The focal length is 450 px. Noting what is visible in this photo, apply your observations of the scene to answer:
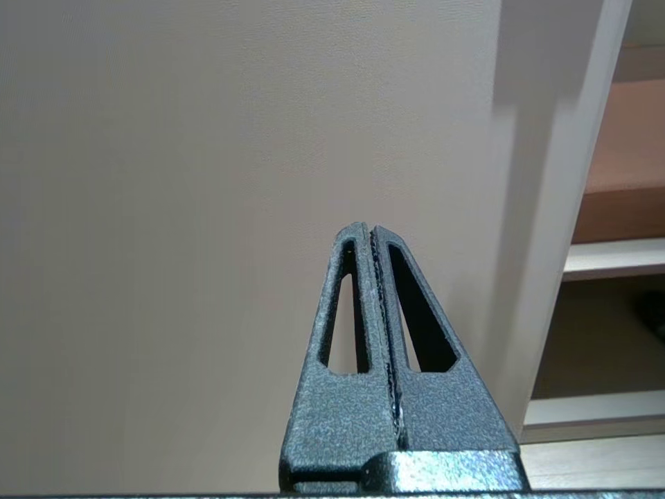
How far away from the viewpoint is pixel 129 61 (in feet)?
1.115

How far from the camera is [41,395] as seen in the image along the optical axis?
20.66 inches

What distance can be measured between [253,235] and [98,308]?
0.611 ft

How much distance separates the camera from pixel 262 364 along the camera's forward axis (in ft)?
1.705

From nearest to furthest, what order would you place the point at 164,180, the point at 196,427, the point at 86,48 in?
the point at 86,48
the point at 164,180
the point at 196,427

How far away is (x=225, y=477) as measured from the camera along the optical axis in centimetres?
64.0

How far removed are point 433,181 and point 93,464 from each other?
581mm

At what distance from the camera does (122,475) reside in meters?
0.622

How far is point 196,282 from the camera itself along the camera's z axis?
451 mm

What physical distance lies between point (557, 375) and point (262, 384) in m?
0.613

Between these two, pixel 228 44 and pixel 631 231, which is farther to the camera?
pixel 631 231

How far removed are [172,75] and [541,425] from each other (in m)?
0.798

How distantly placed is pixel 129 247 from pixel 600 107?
440 millimetres

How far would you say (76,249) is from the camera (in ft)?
1.388

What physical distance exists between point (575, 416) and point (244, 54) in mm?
805

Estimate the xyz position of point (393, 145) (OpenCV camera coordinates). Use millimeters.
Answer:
(53, -89, 391)

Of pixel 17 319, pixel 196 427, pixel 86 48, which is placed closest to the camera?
pixel 86 48

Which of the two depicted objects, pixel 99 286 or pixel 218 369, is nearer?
pixel 99 286

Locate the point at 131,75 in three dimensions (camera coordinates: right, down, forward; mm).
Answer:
(-155, -134, 345)

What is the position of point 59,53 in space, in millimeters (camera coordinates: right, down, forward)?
(-203, -146, 333)

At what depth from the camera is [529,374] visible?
557mm

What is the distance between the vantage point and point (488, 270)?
1.539ft

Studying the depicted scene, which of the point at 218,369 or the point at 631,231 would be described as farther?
the point at 631,231
